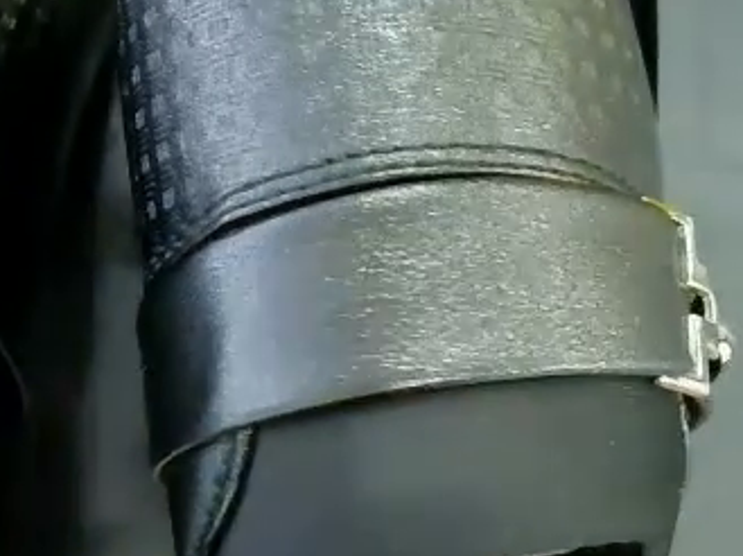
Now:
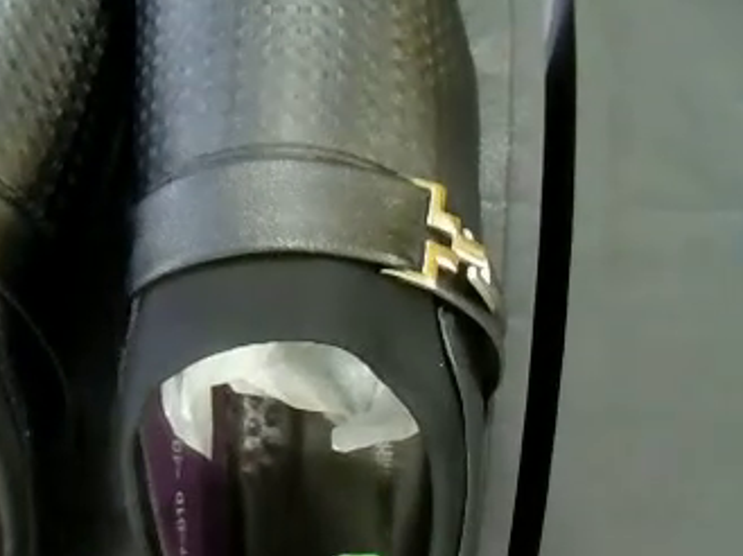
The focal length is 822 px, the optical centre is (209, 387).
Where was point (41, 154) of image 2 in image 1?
out of view
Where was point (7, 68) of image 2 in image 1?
out of view
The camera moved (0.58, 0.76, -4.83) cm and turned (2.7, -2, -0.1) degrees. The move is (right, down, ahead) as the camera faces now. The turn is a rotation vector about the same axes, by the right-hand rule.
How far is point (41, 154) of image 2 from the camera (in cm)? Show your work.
In image 1: out of view, so can't triangulate
Estimated depth ≈ 18.3 cm
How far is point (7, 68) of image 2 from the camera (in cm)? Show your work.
In image 1: out of view, so can't triangulate
Estimated depth ≈ 18.2 cm
